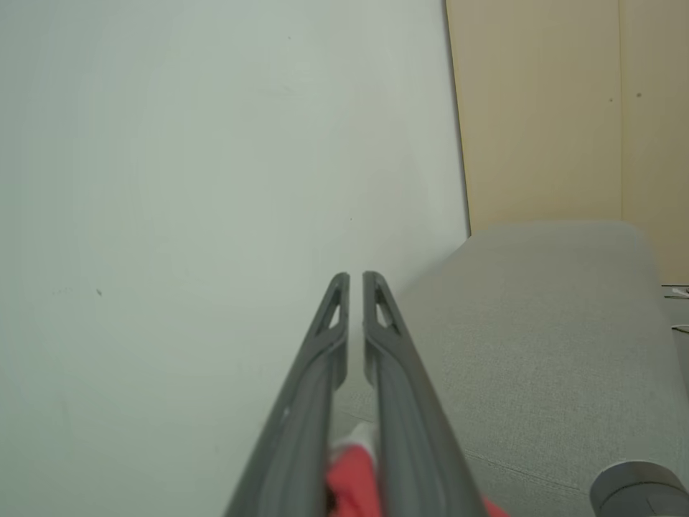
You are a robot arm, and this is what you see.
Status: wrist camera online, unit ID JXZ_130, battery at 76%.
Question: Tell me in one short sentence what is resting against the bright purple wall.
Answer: The wall isn't purple but pale whitish-green, and a grey padded surface is next to it.

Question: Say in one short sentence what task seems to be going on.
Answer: The gripper seems to be handling or reaching for a red and white item, though the exact task isn't clear.

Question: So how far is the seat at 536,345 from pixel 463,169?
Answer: 106.5 cm

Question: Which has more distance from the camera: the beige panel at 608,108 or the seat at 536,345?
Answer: the beige panel

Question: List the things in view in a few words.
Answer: Gripper fingers, pale wall, grey padded surface, beige panelling, red and white item, round grey object.

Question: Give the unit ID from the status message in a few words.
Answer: JXZ_130

